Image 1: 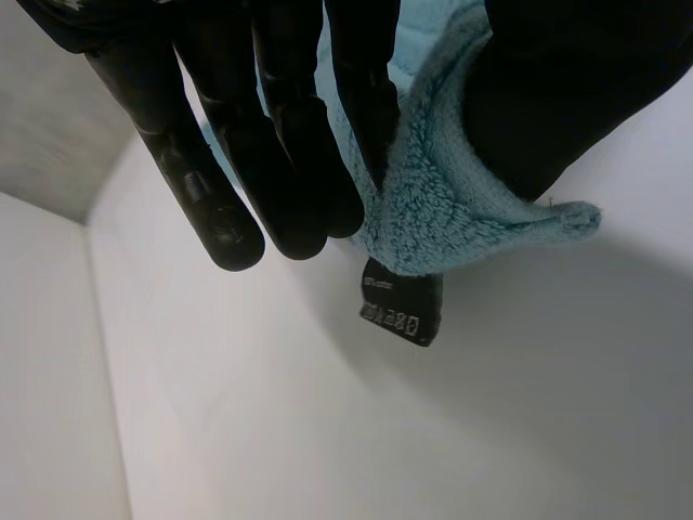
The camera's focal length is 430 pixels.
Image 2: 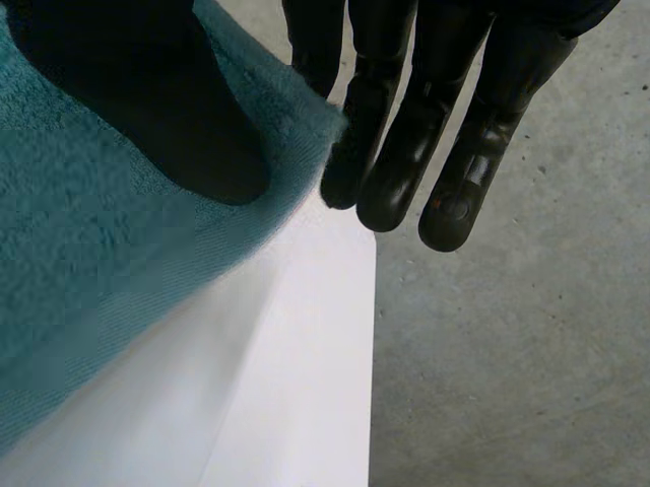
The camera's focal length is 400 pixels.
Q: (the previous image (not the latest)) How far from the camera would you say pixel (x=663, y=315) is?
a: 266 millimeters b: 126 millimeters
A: b
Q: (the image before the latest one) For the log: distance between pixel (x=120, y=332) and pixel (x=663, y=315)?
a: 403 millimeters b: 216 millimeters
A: a
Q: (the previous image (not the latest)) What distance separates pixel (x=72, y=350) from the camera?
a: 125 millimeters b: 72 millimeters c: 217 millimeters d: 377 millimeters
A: d
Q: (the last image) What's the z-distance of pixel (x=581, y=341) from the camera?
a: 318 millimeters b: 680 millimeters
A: b
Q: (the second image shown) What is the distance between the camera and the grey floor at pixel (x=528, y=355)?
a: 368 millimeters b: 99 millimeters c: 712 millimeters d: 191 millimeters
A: c
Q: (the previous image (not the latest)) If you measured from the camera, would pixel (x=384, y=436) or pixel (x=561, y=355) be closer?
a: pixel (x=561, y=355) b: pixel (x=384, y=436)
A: a
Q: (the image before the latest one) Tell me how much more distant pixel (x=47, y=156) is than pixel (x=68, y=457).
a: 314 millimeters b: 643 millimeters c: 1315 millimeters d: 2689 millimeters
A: a
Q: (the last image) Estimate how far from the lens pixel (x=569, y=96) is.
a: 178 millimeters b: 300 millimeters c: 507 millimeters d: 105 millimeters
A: c
